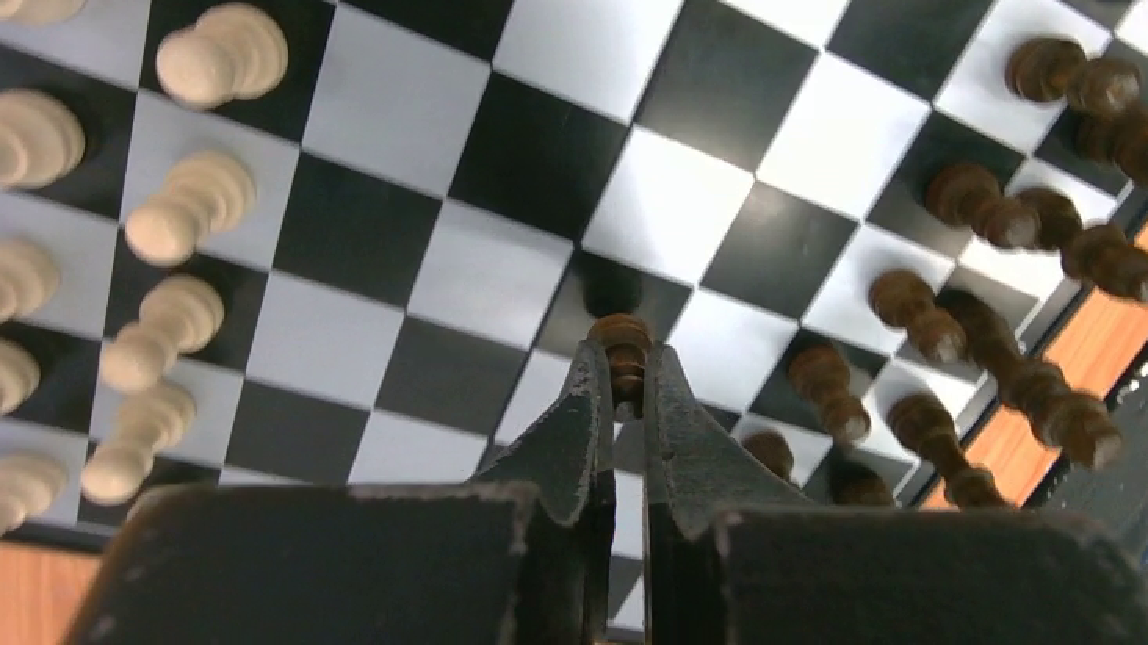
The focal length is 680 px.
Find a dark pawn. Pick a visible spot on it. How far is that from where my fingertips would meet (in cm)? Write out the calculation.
Where the fingertips would meet: at (632, 355), depth ≈ 14.9 cm
Dark pawn: at (965, 199), depth ≈ 15.9 cm
Forward = object depth - fingertip depth = 15.9 - 14.9 = 1.0 cm
Right of the fingertips ≈ 7.8 cm
Down from the fingertips ≈ -3.5 cm
Straight-line distance = √(forward² + right² + down²) = √(1.0² + 7.8² + (-3.5)²) = 8.6 cm
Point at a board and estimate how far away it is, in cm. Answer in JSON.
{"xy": [628, 97], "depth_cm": 14.8}
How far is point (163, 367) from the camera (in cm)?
13.9
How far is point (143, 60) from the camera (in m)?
0.132
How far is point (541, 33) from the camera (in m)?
0.140
